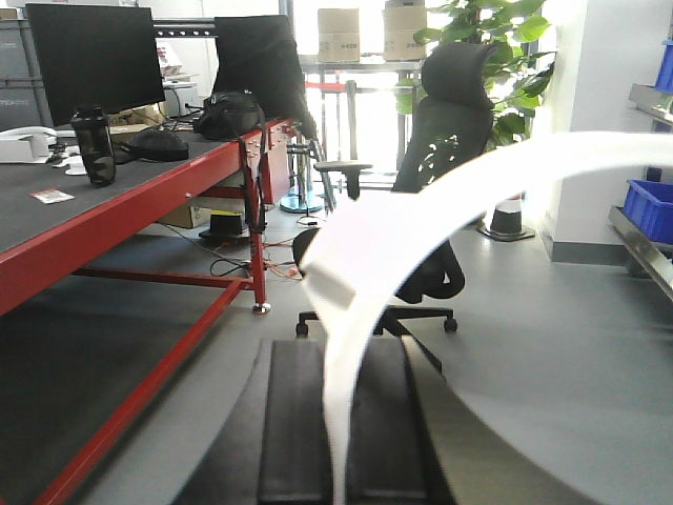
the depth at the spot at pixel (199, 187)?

165.4 cm

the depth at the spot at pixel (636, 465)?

143.3 cm

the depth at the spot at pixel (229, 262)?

268.0 cm

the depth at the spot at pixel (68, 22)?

143.5 cm

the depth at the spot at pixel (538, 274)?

248.9 cm

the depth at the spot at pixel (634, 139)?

9.0 cm

